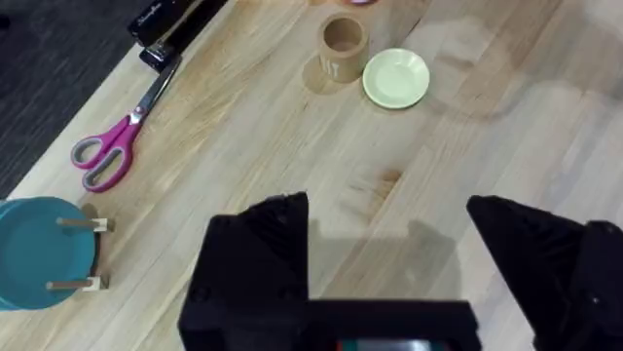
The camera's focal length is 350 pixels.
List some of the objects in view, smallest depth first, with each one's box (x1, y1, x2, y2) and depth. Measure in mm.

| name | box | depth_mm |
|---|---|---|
| teal plate | [0, 198, 95, 309] | 360 |
| brown cardboard tube | [318, 13, 369, 83] | 431 |
| light green plate | [363, 49, 430, 109] | 435 |
| black stapler | [128, 0, 227, 72] | 446 |
| pink scissors | [71, 57, 181, 193] | 452 |

